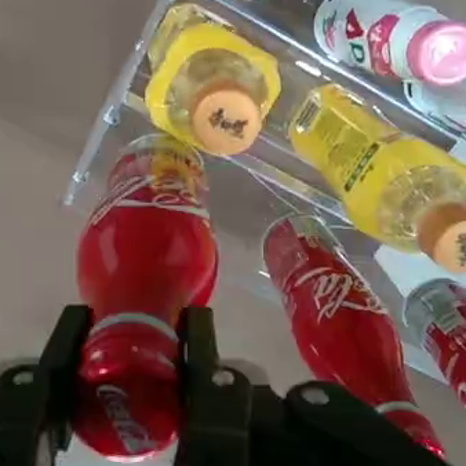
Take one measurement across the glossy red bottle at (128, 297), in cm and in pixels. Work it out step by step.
True size ≈ 3.9 cm
Edges: (82, 297), (209, 299)
Apparent size = sqrt((209 - 82)^2 + (299 - 297)^2) = 127 px
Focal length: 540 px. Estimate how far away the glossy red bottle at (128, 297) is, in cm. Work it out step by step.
Distance = focal length * true size / apparent size = 540 * 3.9 / 127 = 16.6 cm
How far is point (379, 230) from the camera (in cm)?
28.9
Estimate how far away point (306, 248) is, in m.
0.33
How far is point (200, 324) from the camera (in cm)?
13.5
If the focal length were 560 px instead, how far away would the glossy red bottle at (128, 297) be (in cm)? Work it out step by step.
Distance = focal length * true size / apparent size = 560 * 3.9 / 127 = 17.2 cm
